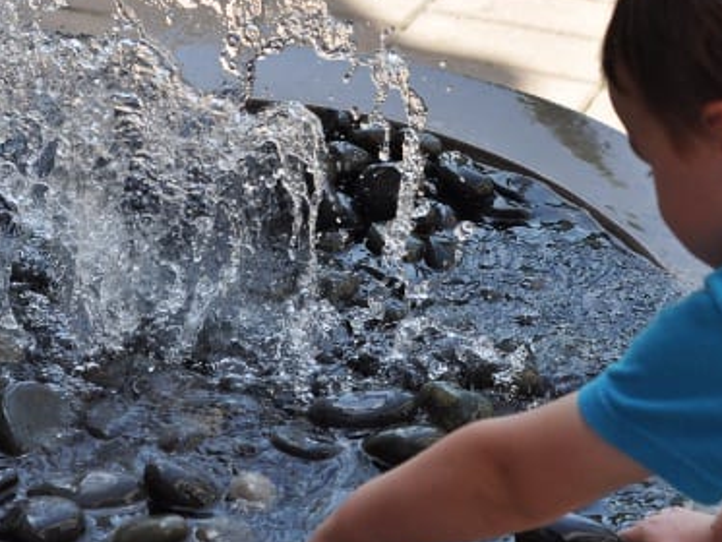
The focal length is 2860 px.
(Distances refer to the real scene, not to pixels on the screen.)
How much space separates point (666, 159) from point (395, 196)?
182cm

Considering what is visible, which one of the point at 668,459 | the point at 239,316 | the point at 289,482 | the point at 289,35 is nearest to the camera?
the point at 668,459

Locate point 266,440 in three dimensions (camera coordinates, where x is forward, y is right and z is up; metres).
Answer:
(3.46, -0.11, -0.20)

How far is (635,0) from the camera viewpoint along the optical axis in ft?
8.17

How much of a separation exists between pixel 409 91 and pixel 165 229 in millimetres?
543

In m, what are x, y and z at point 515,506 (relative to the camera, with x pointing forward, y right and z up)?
(2.65, 0.14, -0.22)

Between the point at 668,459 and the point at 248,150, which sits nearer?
the point at 668,459

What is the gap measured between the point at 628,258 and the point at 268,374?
0.66m

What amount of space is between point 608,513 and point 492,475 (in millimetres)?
649

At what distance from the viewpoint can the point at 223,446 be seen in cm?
343

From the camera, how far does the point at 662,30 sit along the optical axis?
2.45 metres

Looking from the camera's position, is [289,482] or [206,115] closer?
[289,482]

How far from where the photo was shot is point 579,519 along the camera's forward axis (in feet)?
10.2

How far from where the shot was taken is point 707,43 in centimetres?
240

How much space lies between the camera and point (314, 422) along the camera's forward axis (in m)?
3.53

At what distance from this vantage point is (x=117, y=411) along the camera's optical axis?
351 centimetres

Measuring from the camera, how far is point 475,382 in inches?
148

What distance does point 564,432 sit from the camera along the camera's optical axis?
2542mm

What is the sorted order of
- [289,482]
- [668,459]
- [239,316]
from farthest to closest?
[239,316] > [289,482] > [668,459]

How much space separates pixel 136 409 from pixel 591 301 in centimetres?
80

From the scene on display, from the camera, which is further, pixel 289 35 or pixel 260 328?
pixel 289 35

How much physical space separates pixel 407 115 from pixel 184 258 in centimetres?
55

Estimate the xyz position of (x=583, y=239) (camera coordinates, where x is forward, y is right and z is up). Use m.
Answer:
(4.24, 0.33, 0.05)
